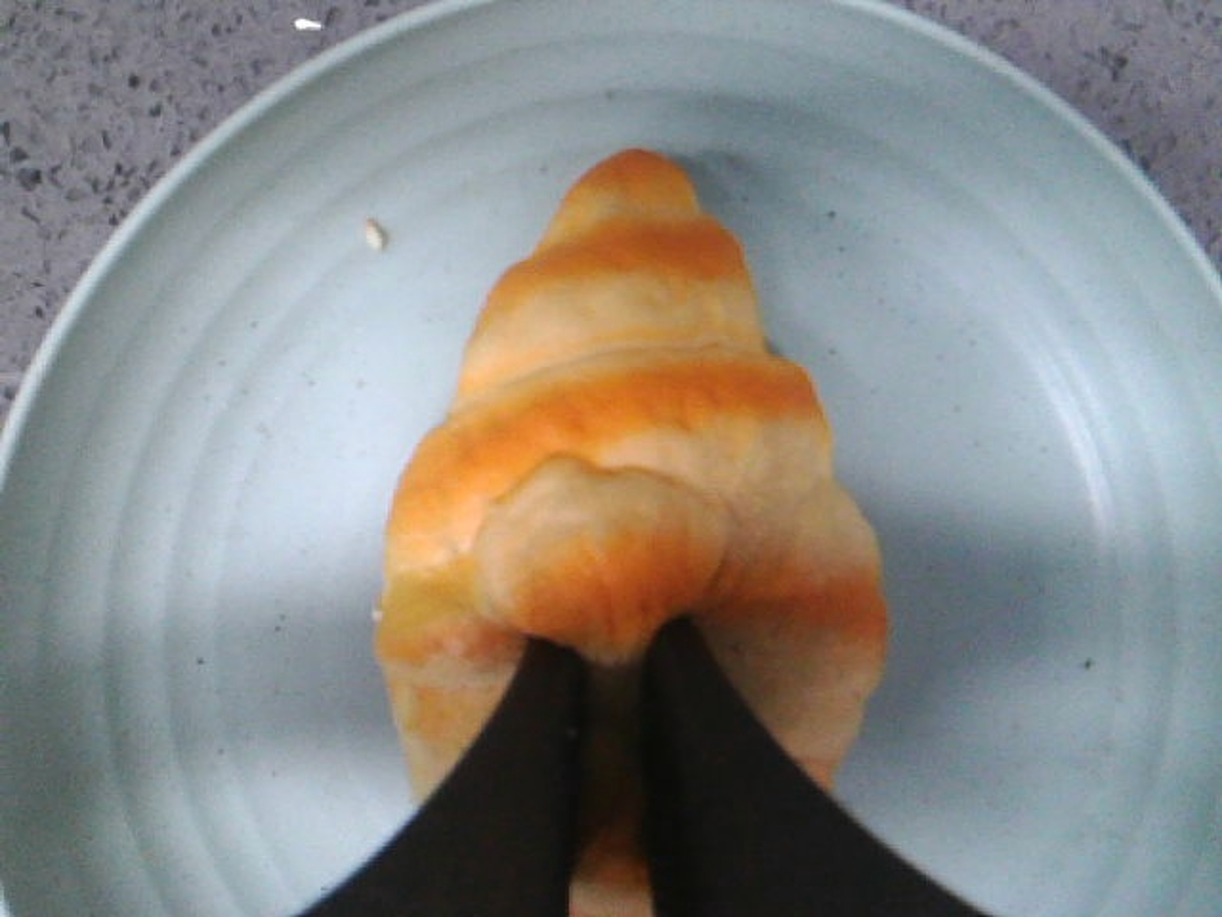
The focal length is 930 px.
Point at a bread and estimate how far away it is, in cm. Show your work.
Position in the image: (621, 476)
Opposite edges: (382, 665), (828, 430)
Size in pixels = √((828 - 382)² + (665 - 430)²) = 504 px
True size ≈ 6.7 cm
Depth = focal length × true size / size in pixels = 930 × 6.7 / 504 = 12.4 cm
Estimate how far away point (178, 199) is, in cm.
13.1
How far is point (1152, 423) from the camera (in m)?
0.162
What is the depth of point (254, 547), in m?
0.149
